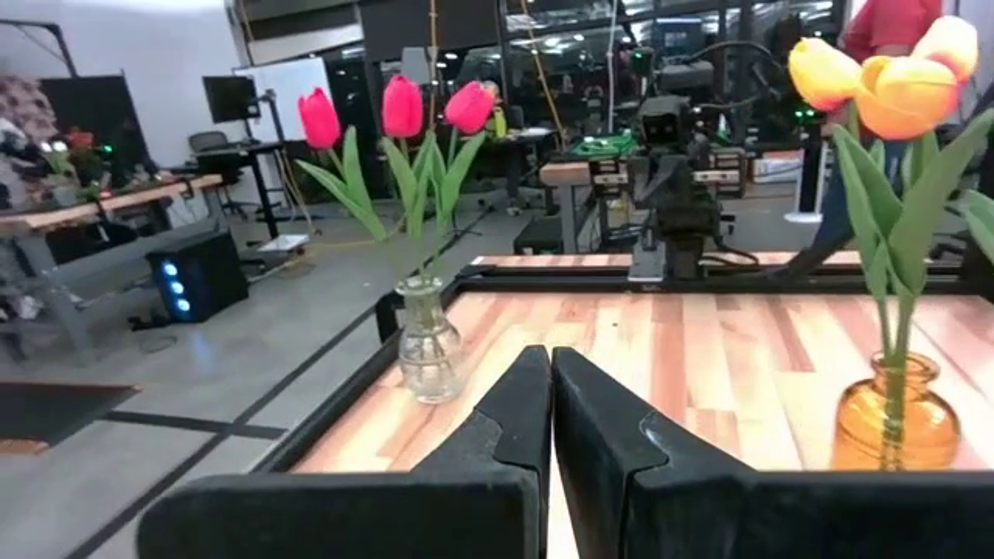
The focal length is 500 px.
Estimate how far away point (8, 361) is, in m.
2.989
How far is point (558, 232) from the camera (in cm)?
244.5
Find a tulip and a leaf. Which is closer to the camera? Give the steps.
Tulip: at (322, 126), depth ≈ 43.6 cm
Leaf: at (909, 239), depth ≈ 25.4 cm
Compare the depths: 25.4 < 43.6
Answer: leaf
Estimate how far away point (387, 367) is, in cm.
64.5
